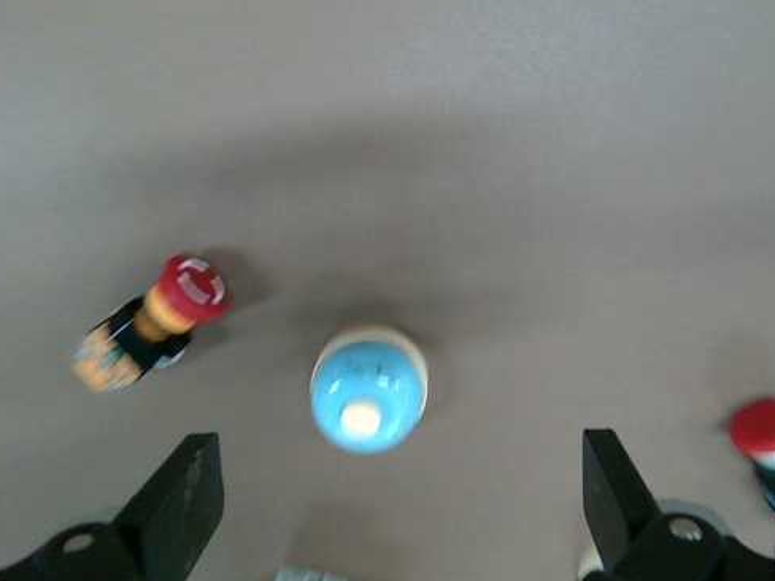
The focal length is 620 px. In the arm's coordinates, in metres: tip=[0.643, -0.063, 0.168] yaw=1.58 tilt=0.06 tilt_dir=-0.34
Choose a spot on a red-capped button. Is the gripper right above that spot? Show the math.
Red-capped button: at (192, 286)
Going straight down, the gripper lands at: (425, 272)
Offset right in the image ~ -0.117 m
Offset up in the image ~ 0.002 m
Image right, in the arm's axes = (cos(yaw), sin(yaw)) = (cos(1.58), sin(1.58)) = (-0.009, 1.000)
Image up, in the arm's axes = (-sin(yaw), cos(yaw)) = (-1.000, -0.009)
Move = offset right * image right + offset up * image up = -0.117 * (-0.009, 1.000) + 0.002 * (-1.000, -0.009) = (-0.001, -0.117) m
Goal = tip + move = (0.643, -0.063) + (-0.001, -0.117) = (0.642, -0.180) m
Distance to move = sqrt((-0.001)**2 + (-0.117)**2) = 0.117 m
Lined up (within 0.02 m)? 0.117 >= 0.02, so no
